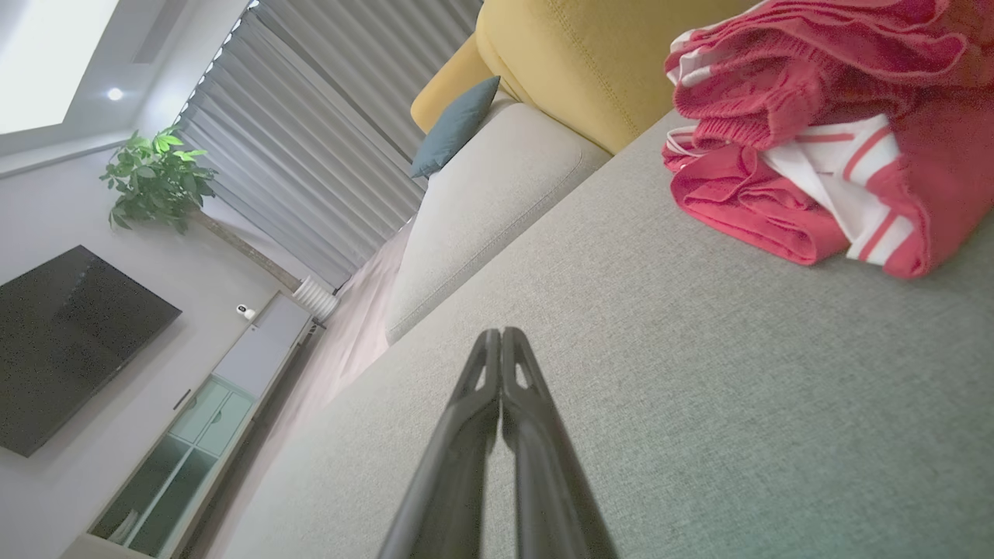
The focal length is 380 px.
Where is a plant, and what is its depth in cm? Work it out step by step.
Position in the image: (156, 178)
Edge pixels: (150, 137), (169, 226)
Size in pixels = sqrt((169 - 150)^2 + (226 - 137)^2) = 91 px
Physical size: about 67.8 cm
Distance from the camera = focal length * physical size / size in pixels = 380 * 67.8 / 91 = 283.1 cm
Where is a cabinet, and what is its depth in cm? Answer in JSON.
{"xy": [203, 420], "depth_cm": 210.9}
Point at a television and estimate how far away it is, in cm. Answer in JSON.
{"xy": [71, 342], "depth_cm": 199.0}
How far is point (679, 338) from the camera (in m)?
0.207
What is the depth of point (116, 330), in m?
2.215
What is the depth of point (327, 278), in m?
4.279
